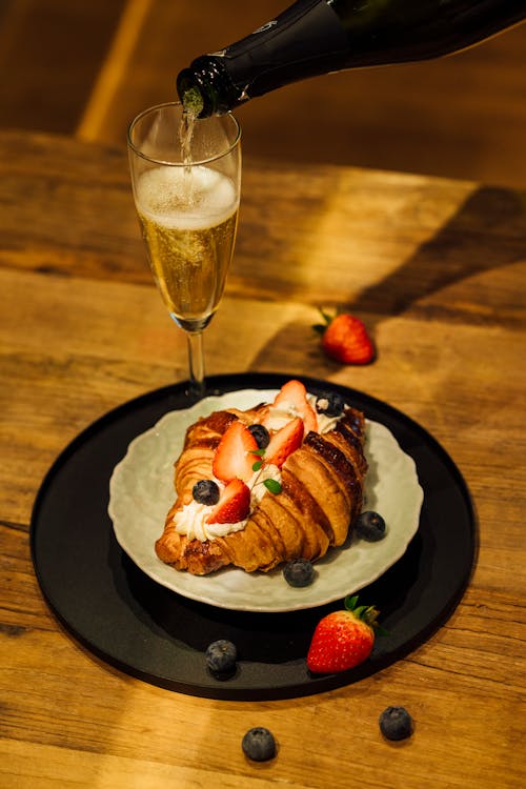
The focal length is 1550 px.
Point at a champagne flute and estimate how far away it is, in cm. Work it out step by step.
Position in the image: (186, 214)
Endpoints: (180, 104), (199, 397)
Apparent size = sqrt((199 - 180)^2 + (397 - 104)^2) = 294 px
Actual size: about 15.7 cm
Depth = focal length * actual size / apparent size = 1550 * 15.7 / 294 = 82.8 cm
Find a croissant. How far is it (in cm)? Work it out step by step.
Position in the image: (275, 514)
Endpoints: (155, 546), (365, 462)
Apparent size = sqrt((365 - 155)^2 + (546 - 462)^2) = 226 px
Actual size: about 11.6 cm
Depth = focal length * actual size / apparent size = 1550 * 11.6 / 226 = 79.6 cm
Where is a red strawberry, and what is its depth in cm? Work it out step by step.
Position in the image: (343, 639)
Endpoints: (314, 671), (371, 606)
Apparent size = sqrt((371 - 314)^2 + (671 - 606)^2) = 86 px
Actual size: about 4.2 cm
Depth = focal length * actual size / apparent size = 1550 * 4.2 / 86 = 75.7 cm
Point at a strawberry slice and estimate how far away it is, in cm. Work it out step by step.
Position in the image: (235, 453)
Endpoints: (227, 481), (242, 422)
Apparent size = sqrt((242 - 227)^2 + (481 - 422)^2) = 61 px
Actual size: about 3.1 cm
Depth = focal length * actual size / apparent size = 1550 * 3.1 / 61 = 78.8 cm
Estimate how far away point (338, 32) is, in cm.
82.7
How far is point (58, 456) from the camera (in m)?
0.881
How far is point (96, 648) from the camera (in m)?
0.769
